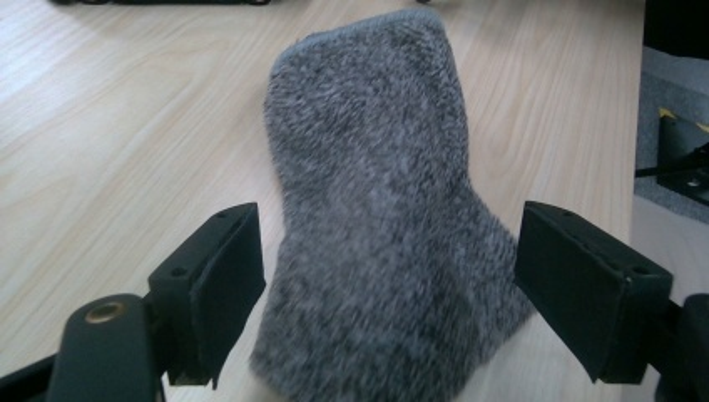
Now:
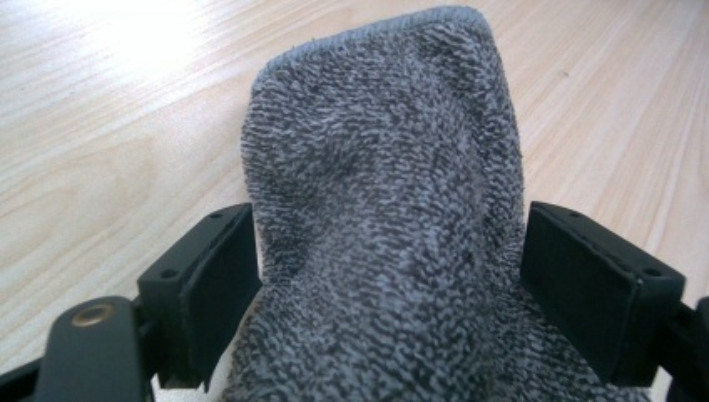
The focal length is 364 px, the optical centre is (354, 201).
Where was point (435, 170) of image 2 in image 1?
moved
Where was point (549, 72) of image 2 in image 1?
hidden
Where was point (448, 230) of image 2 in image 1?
moved
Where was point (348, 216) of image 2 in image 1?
moved
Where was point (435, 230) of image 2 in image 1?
moved
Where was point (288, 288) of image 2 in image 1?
moved
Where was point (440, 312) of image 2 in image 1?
moved
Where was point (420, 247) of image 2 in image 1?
moved
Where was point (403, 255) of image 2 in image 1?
moved
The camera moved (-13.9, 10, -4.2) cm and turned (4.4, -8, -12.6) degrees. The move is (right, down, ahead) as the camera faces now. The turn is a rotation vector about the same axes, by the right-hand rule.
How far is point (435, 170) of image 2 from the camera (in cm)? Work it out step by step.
In image 1: it moved, so can't triangulate
Depth by eye ≈ 8.5 cm
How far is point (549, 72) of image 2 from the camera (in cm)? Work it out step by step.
In image 1: hidden, so can't triangulate
Depth by eye ≈ 19.1 cm
